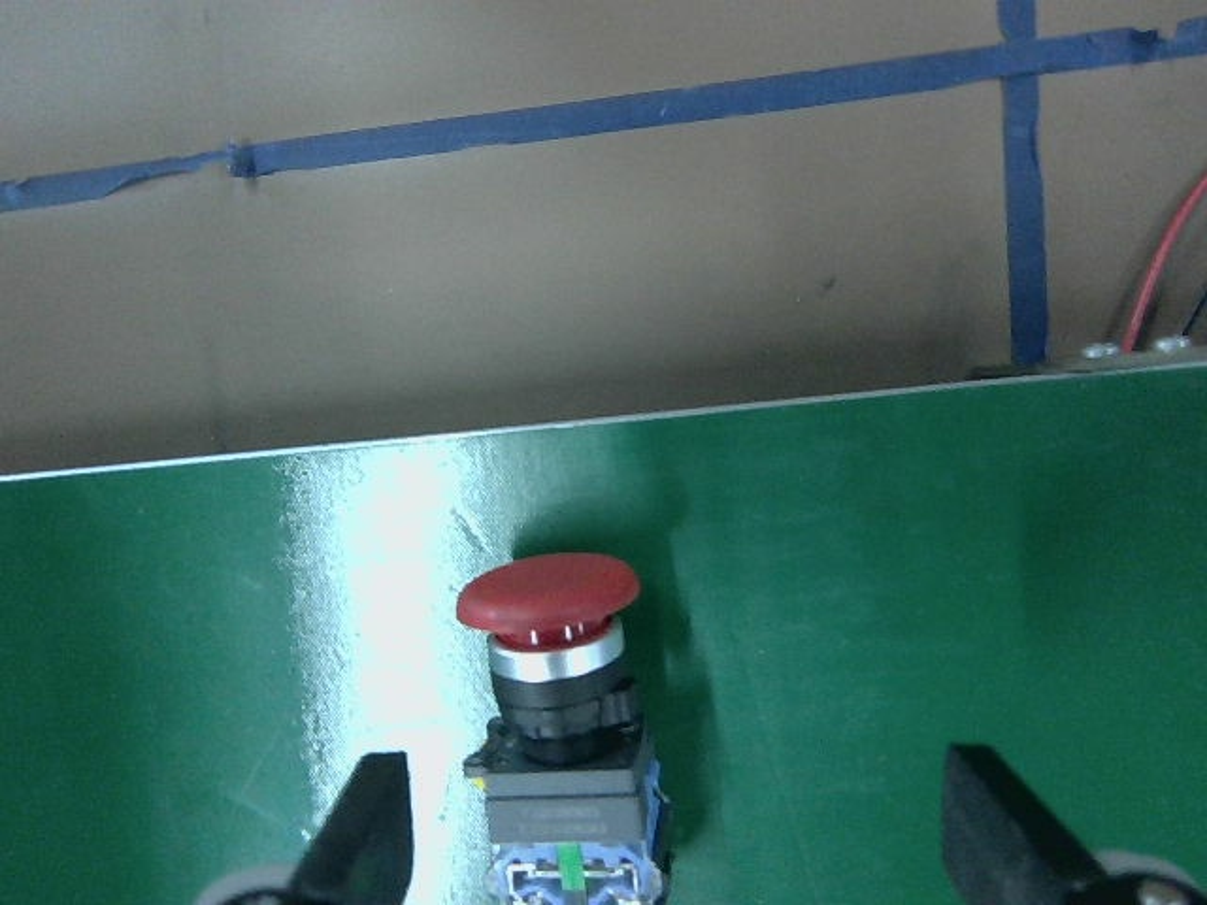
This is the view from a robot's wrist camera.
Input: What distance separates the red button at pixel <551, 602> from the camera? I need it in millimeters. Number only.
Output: 184
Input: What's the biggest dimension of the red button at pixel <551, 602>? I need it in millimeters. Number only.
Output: 40
